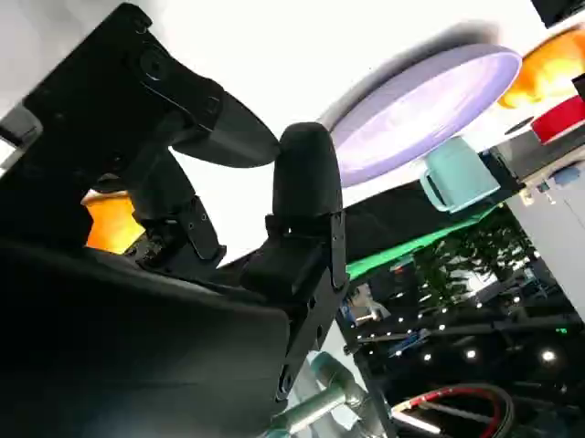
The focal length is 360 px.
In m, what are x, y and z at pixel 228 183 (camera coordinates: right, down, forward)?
(-0.054, -0.033, 0.300)

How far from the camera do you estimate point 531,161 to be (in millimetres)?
1870

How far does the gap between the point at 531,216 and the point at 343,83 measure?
257.0 cm

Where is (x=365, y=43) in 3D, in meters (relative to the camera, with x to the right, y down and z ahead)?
(0.043, -0.107, 0.212)

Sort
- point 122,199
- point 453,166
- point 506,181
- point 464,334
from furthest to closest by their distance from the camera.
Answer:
point 464,334, point 506,181, point 453,166, point 122,199

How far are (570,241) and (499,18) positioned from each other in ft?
7.949

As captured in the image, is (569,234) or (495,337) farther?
(495,337)

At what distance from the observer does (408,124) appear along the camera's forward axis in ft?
1.195

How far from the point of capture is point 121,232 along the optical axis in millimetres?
245

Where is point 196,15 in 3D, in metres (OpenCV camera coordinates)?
(-0.041, -0.089, 0.152)

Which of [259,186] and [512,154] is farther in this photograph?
[512,154]

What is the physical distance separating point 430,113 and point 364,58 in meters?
0.165

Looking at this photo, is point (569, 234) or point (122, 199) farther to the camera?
point (569, 234)

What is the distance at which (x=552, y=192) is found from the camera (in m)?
2.126

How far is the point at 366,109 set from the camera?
253mm

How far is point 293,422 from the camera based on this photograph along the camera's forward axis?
1.125 meters

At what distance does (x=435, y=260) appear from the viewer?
3.925 metres

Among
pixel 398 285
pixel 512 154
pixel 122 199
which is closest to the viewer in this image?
pixel 122 199

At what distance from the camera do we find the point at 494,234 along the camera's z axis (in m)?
3.663

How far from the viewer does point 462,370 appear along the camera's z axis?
14.593 ft

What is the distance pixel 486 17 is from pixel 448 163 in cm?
29.9

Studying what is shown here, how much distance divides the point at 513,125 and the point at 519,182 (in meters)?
0.544

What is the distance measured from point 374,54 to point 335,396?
1.207m
